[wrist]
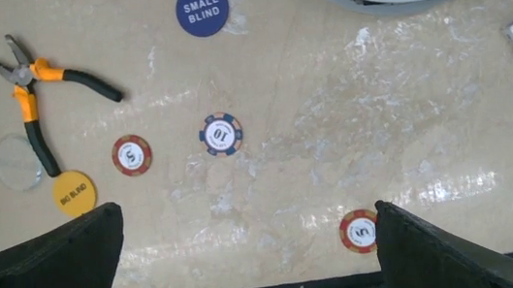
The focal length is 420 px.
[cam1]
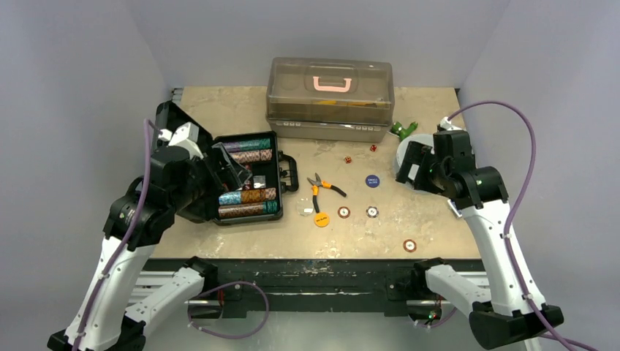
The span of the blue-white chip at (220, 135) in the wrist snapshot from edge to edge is 40mm.
